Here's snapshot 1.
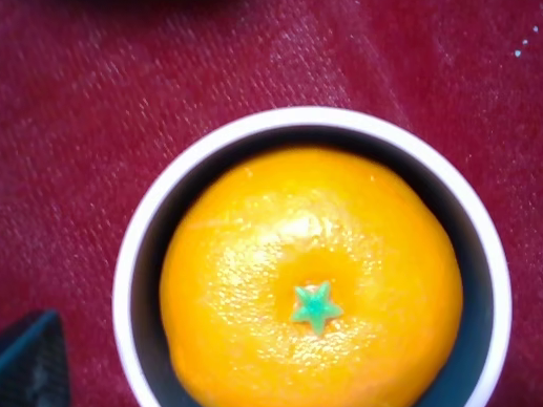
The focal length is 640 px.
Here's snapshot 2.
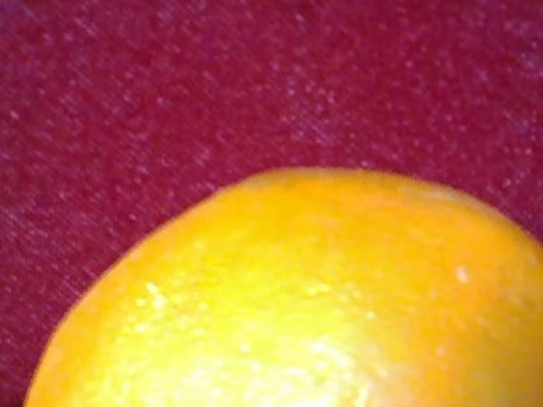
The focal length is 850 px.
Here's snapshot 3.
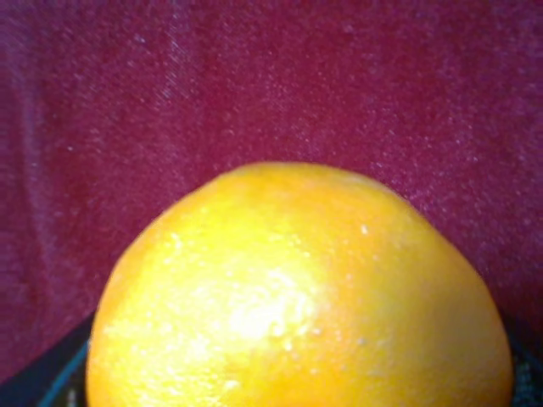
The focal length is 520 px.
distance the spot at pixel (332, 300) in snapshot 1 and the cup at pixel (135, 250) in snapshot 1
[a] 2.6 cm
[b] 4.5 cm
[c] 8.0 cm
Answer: b
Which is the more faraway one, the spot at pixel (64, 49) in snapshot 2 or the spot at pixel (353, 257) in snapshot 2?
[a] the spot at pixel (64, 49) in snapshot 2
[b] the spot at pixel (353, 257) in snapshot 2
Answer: a
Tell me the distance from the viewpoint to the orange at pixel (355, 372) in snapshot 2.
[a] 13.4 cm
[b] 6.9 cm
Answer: b
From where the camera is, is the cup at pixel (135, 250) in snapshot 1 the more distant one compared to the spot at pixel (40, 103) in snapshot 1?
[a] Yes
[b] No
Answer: b
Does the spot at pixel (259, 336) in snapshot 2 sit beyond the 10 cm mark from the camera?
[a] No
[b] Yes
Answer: a
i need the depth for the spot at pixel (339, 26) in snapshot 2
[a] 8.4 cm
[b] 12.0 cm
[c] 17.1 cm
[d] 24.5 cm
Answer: b
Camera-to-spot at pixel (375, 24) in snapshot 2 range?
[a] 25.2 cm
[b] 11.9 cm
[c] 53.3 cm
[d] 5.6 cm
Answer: b
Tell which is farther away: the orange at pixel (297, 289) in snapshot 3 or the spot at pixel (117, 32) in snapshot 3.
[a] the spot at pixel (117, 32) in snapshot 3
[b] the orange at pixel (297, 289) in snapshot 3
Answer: a
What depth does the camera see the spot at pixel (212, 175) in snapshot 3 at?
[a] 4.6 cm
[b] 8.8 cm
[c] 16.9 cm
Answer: c
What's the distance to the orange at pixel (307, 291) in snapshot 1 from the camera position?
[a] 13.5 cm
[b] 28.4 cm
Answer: a
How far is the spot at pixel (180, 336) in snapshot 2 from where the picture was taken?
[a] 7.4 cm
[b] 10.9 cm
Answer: a
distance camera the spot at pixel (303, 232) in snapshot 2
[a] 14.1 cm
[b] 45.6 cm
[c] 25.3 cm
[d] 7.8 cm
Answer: d
